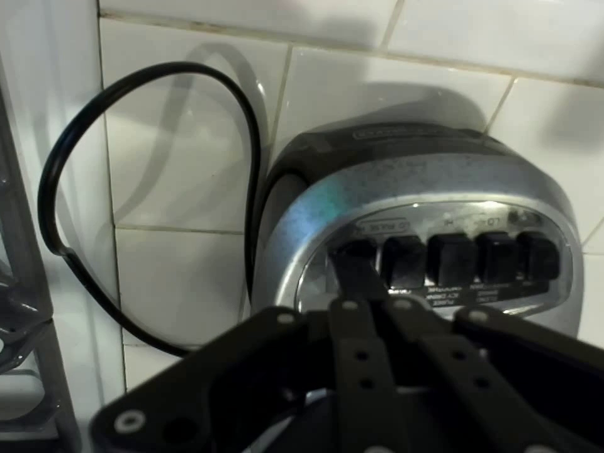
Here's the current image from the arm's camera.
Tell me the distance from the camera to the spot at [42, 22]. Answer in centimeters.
18.1 centimeters from the camera.

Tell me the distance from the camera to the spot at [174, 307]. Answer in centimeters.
30.9 centimeters from the camera.

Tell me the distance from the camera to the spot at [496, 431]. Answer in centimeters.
7.6 centimeters from the camera.

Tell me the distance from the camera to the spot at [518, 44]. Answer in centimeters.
22.2 centimeters from the camera.

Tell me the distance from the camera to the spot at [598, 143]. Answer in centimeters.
26.8 centimeters from the camera.

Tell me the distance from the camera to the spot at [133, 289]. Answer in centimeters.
29.2 centimeters from the camera.

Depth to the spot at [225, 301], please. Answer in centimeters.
I'd say 31.2 centimeters.

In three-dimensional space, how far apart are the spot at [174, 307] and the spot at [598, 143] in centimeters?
My estimate is 27.3 centimeters.

